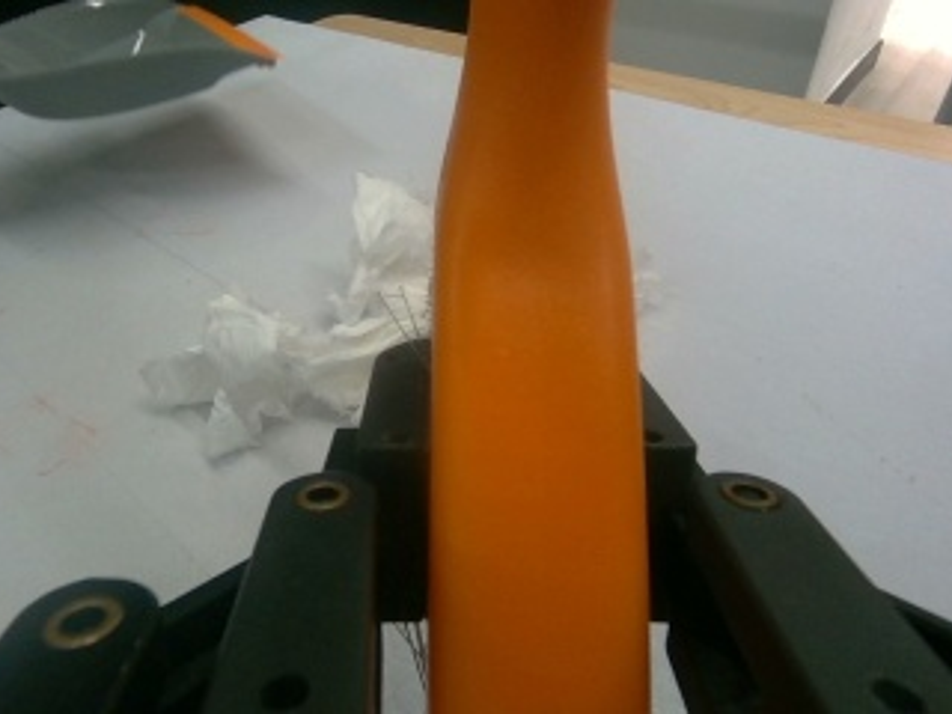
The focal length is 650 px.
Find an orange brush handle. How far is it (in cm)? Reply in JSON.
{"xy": [539, 605], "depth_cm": 6.5}
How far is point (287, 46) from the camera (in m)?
0.558
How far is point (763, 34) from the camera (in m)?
1.479
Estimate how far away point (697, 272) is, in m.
0.291
